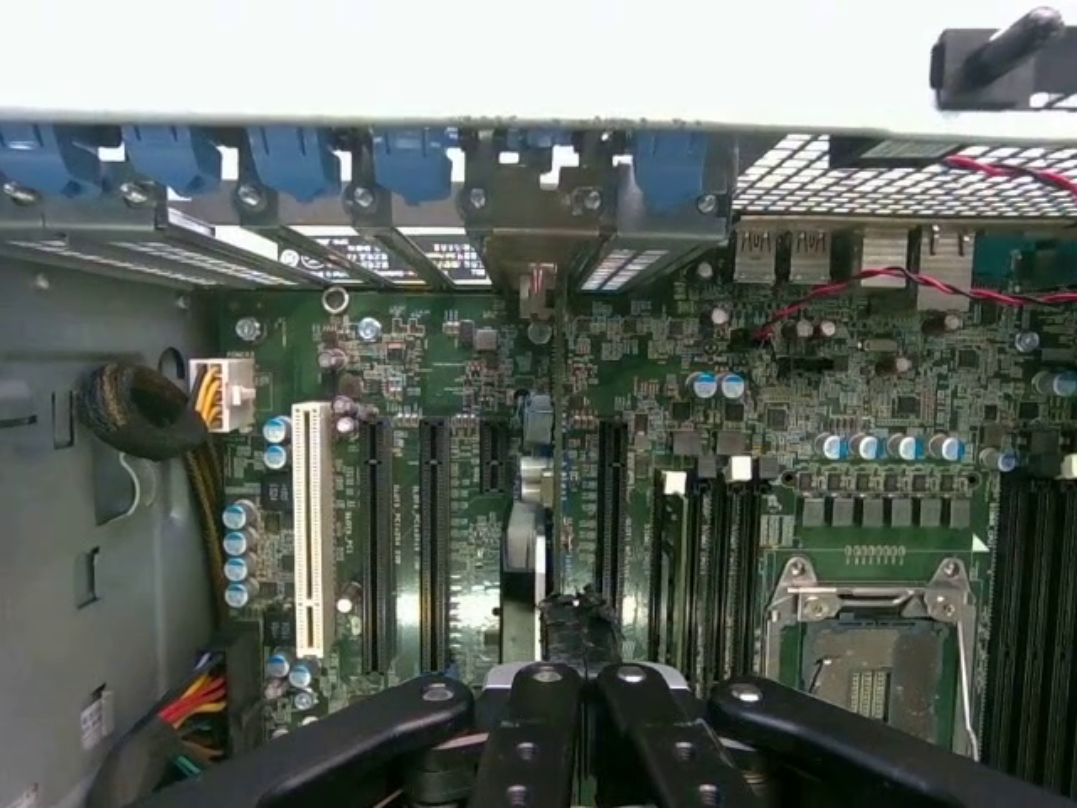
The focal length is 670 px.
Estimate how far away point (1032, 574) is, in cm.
23.2
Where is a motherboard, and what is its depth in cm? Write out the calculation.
Pixel: (776, 495)
Endpoints: (227, 493), (998, 513)
Size in pixels = √((998 − 227)² + (513 − 493)²) = 771 px
Physical size ≈ 27.3 cm
Depth = focal length × physical size / size in pixels = 670 × 27.3 / 771 = 23.7 cm
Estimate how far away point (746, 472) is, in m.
0.213
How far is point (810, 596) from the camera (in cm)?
23.3
